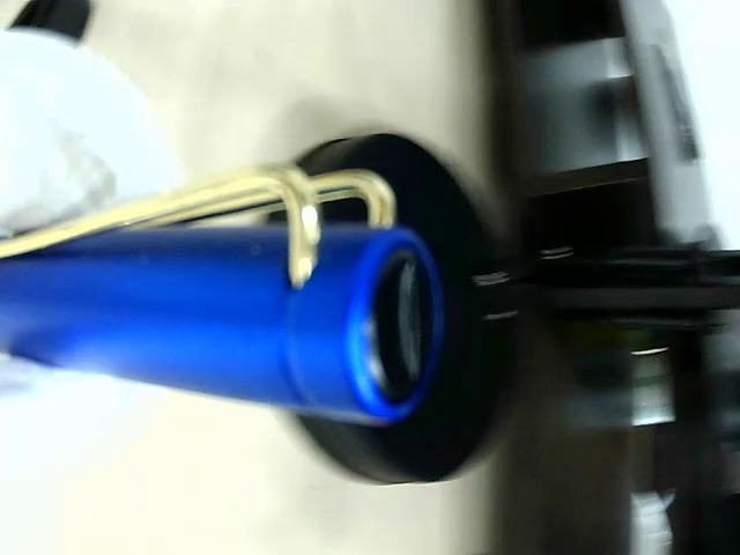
13 cm: is the spot at (281, 464) farther than that from the camera?
a: Yes
b: No
Answer:
a
I want to know how far the spot at (293, 473) is from the camera.
a: 71 cm
b: 42 cm
c: 24 cm
Answer:
c
With the spot at (198, 490) as zero, what's the depth of the spot at (223, 162)?
a: 4 cm
b: 2 cm
c: 8 cm
d: 1 cm
Answer:
a
Find the depth of the spot at (169, 453).
a: 20 cm
b: 6 cm
c: 11 cm
Answer:
a
What distance separates the spot at (223, 162) from the spot at (481, 526)?
a: 22 cm
b: 38 cm
Answer:
a
Is the separation between the spot at (481, 526) and the camera under 80 cm?
a: Yes
b: No
Answer:
a
Please estimate how far the spot at (198, 490) lies from the spot at (281, 464).
a: 4 cm
b: 8 cm
Answer:
a
If I'm looking through this camera, how far away is the spot at (143, 30)?
a: 43 cm
b: 21 cm
Answer:
b
